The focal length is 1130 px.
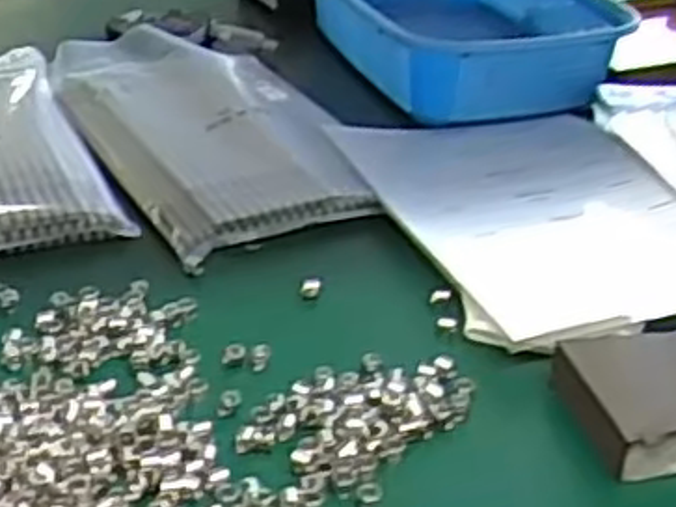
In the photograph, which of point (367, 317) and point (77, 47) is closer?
point (367, 317)

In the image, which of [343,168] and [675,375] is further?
[343,168]

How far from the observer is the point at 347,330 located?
2.100 ft

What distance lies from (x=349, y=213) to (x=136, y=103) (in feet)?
0.706

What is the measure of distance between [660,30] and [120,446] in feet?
2.692

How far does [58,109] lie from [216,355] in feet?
1.084

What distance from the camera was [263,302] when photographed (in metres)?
0.663

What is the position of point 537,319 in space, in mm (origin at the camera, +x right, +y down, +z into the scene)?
(107, 35, 623)

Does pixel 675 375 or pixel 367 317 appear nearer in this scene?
pixel 675 375

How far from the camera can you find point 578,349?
1.936ft

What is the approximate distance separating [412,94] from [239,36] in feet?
0.687

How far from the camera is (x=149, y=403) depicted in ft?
1.790

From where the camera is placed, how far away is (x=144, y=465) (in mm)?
506

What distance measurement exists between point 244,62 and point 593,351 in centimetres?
51.6

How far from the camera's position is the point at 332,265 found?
0.700m

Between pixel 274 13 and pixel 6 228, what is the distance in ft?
1.621

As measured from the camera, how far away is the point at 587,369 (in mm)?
573

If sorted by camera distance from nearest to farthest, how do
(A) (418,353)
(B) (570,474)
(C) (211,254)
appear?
(B) (570,474), (A) (418,353), (C) (211,254)

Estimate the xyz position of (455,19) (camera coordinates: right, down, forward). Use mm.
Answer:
(115, -231, 1127)

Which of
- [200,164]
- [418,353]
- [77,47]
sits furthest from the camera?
[77,47]

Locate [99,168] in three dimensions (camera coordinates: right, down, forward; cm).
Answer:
(-16.1, -5.7, 75.7)

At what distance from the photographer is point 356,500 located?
506 mm

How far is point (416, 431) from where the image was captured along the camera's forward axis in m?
0.546
